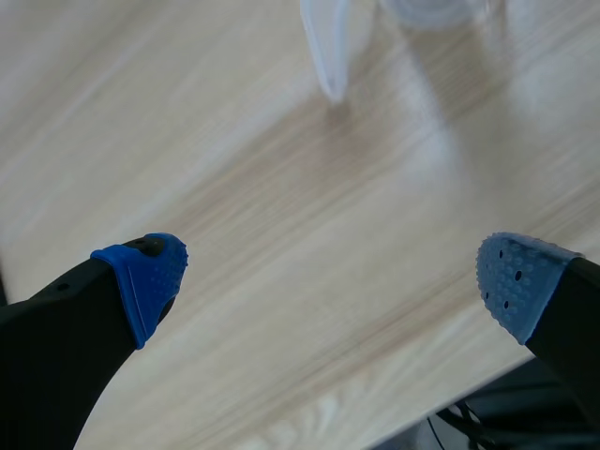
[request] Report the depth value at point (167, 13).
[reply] ~30.4 cm
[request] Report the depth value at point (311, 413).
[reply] ~21.7 cm
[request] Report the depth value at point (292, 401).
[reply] ~22.2 cm
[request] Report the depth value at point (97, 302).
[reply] ~7.8 cm
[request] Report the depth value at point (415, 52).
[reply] ~22.7 cm
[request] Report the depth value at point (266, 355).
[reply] ~23.2 cm
